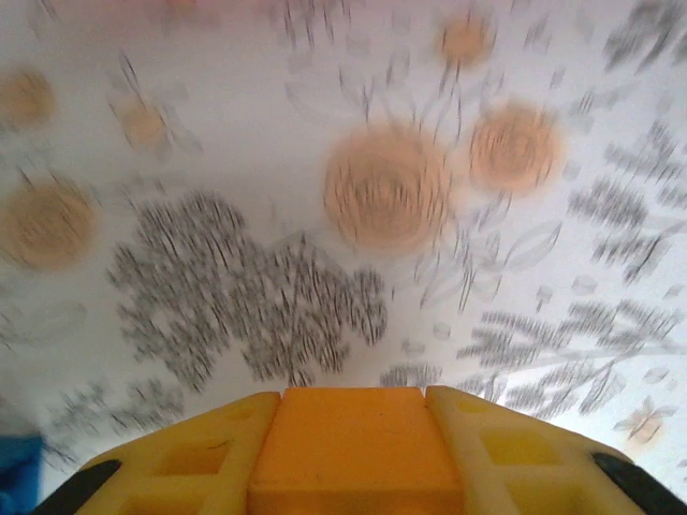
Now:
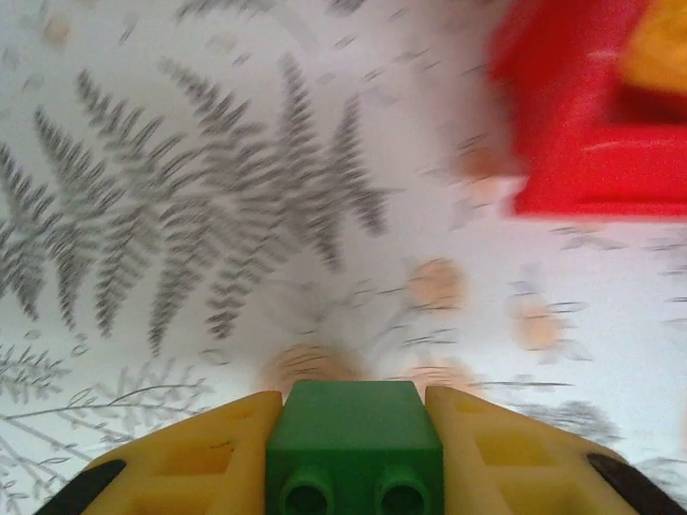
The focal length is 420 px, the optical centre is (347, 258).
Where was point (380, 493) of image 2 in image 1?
moved
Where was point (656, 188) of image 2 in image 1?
out of view
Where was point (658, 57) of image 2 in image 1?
out of view
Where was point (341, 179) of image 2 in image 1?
out of view
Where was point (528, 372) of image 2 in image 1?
[140, 172]
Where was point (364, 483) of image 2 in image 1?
moved
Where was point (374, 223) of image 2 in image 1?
out of view
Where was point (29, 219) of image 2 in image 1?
out of view
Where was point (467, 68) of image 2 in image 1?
out of view
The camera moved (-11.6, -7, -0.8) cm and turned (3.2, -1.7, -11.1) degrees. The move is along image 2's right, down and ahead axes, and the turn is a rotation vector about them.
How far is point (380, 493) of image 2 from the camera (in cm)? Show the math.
Match in image 1: it moved, so can't triangulate
Depth ≈ 6.9 cm
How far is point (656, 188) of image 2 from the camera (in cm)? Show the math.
Match in image 1: out of view, so can't triangulate
Depth ≈ 11.0 cm
